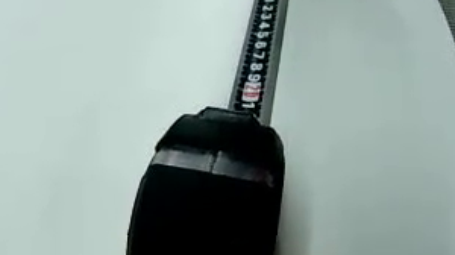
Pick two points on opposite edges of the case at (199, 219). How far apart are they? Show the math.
Actual size ~ 3.9 cm
Endpoints: (134, 206), (277, 235)
Size in pixels = sqrt((277 - 134)**2 + (235 - 206)**2) = 146 px
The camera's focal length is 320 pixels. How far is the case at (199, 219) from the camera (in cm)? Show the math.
Depth = focal length * actual size / size in pixels = 320 * 3.9 / 146 = 8.5 cm
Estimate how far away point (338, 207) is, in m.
0.164
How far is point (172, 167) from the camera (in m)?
0.086
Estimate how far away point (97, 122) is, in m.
0.199
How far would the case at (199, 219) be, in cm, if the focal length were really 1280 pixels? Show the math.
Depth = focal length * actual size / size in pixels = 1280 * 3.9 / 146 = 34.2 cm
